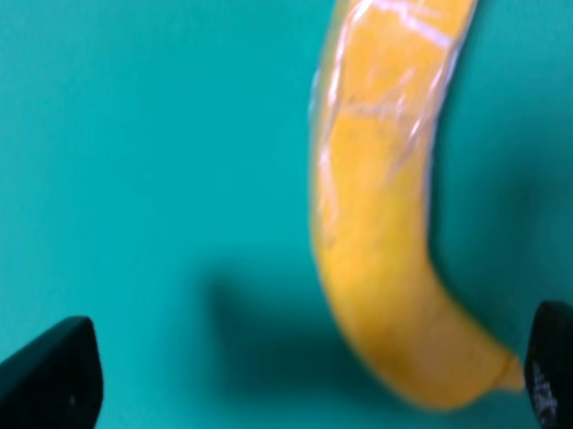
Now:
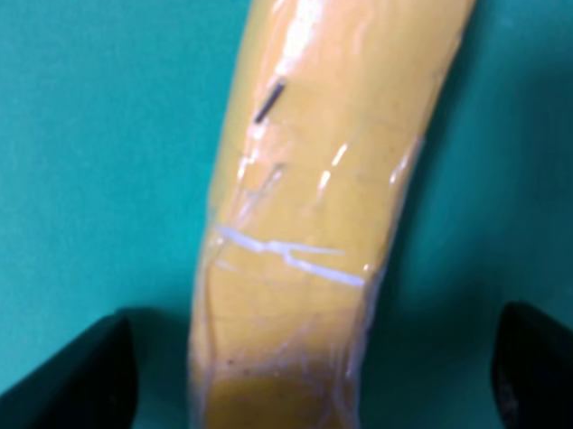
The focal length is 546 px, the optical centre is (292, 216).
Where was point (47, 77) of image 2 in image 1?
out of view
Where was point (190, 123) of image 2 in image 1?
out of view
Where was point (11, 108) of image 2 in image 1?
out of view
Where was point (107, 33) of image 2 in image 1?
out of view
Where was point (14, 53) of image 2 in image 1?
out of view
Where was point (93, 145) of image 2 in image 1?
out of view
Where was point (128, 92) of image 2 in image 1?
out of view
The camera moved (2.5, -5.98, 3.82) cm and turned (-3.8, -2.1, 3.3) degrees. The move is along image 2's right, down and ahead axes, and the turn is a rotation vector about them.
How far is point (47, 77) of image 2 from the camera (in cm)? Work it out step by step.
Same point in image 1: out of view, so can't triangulate
Depth ~ 10.3 cm
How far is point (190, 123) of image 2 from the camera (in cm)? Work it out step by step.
Same point in image 1: out of view, so can't triangulate
Depth ~ 10.7 cm
